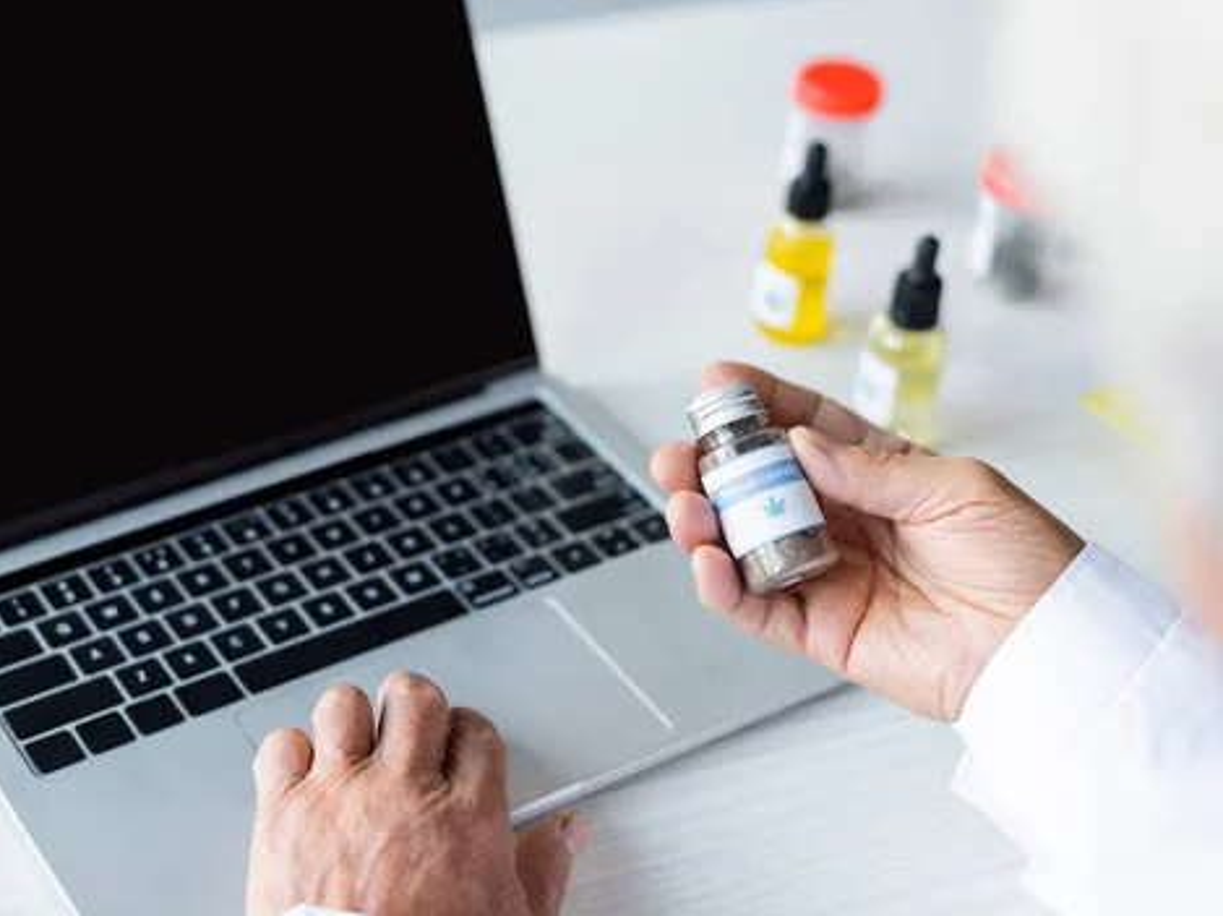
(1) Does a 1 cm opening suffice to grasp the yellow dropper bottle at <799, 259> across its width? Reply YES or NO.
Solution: NO
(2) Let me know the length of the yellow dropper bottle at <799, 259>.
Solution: 9.0 cm
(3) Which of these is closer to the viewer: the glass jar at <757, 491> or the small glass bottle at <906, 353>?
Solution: the glass jar
